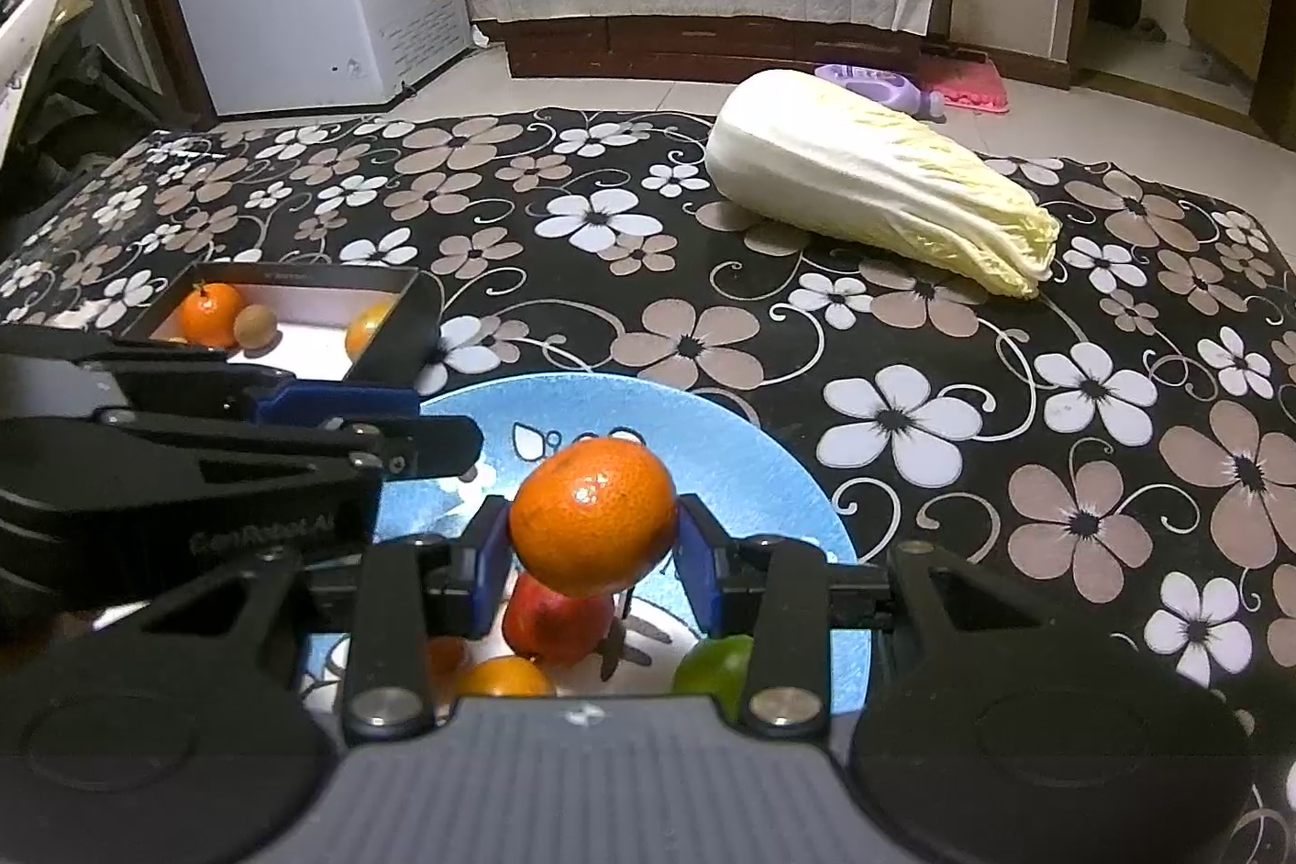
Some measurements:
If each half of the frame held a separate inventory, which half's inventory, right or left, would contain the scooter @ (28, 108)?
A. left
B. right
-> A
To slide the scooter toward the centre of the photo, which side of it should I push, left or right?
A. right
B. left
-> B
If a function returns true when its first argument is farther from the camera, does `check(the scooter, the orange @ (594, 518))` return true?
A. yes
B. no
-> A
